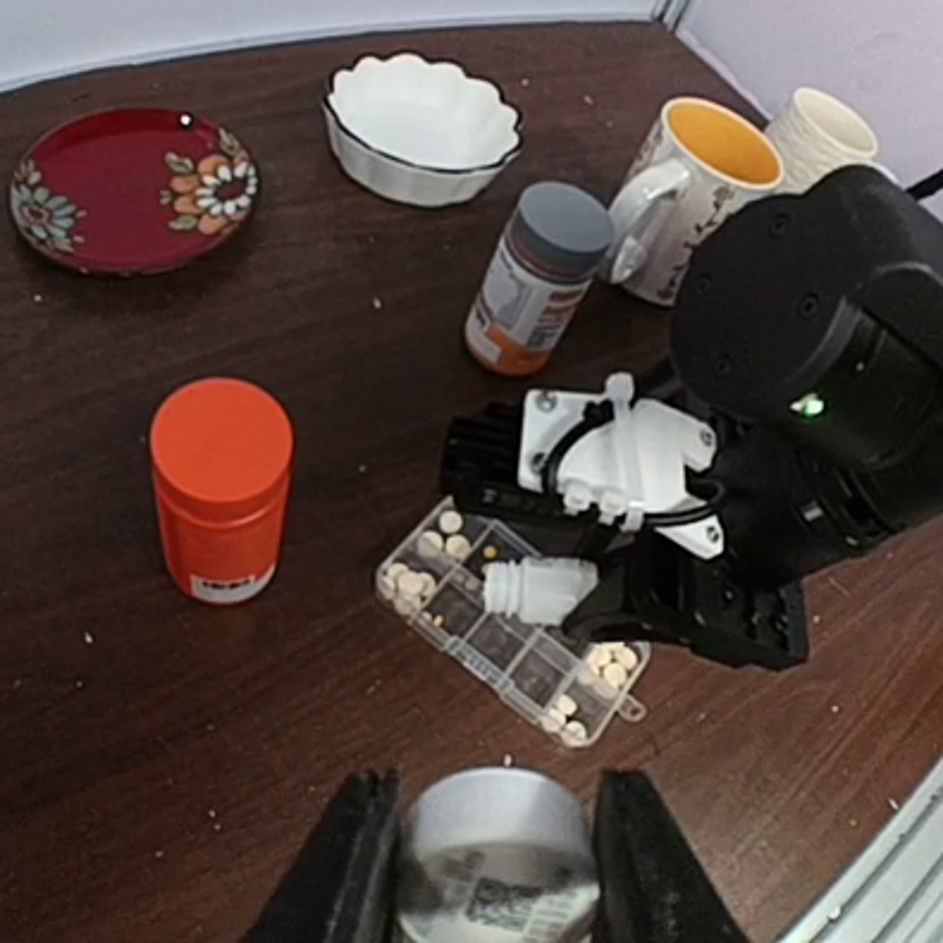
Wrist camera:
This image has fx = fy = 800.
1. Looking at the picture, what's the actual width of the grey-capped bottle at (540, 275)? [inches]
about 2 inches
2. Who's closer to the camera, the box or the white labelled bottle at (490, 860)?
the white labelled bottle
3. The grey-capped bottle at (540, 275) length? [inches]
about 4 inches
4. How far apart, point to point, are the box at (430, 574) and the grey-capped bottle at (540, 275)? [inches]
about 6 inches
